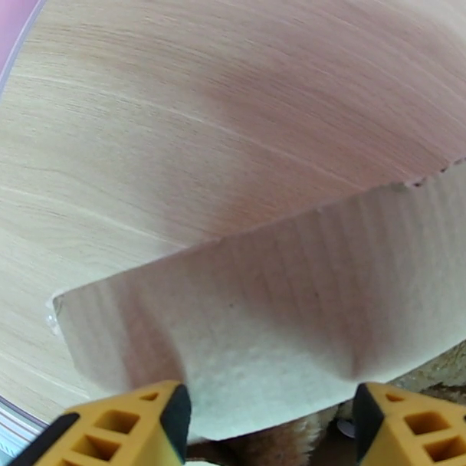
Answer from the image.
In the wrist cam view, is the box at 275,316 up or down from where the gripper points, and by how much?
Shift 2.0cm up to line up.

